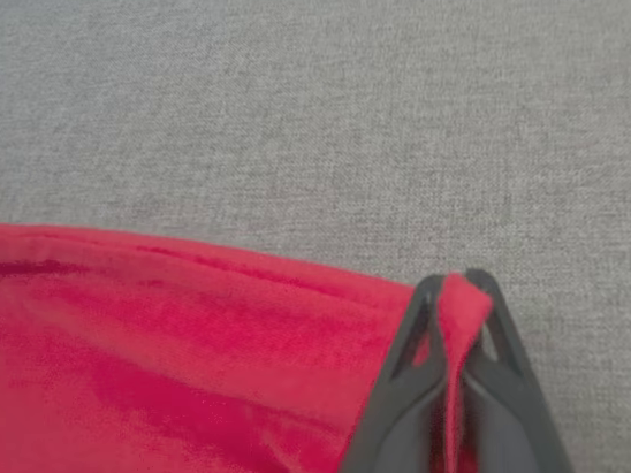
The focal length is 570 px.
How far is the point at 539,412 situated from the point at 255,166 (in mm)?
110

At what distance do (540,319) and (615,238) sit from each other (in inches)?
0.95

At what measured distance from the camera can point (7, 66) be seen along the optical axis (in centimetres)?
23.9

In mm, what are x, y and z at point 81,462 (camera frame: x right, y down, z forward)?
(-48, 47, 131)

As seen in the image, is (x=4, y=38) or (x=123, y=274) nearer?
(x=123, y=274)

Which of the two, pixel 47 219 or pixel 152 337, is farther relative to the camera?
pixel 47 219

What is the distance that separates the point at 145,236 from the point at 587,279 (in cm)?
10.3

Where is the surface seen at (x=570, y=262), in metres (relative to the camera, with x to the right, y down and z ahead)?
(0.052, 0.005, 0.110)

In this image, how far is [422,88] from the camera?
0.153 m

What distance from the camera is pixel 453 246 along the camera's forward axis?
0.122 meters

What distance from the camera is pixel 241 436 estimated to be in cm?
11.9

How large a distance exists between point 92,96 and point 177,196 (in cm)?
6.5

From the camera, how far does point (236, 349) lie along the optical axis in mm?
127

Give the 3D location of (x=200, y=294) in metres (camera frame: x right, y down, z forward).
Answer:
(-0.025, 0.013, 0.137)

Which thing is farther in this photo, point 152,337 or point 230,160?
point 230,160

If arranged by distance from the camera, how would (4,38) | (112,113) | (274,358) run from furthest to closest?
(4,38) > (112,113) > (274,358)

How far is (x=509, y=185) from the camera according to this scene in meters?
0.125

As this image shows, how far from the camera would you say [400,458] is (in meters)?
0.064

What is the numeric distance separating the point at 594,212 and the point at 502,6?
7.8cm

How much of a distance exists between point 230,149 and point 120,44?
8.1cm

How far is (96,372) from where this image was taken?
0.141 metres

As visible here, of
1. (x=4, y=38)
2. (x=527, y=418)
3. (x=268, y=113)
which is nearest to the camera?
(x=527, y=418)

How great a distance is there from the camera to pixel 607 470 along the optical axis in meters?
0.089
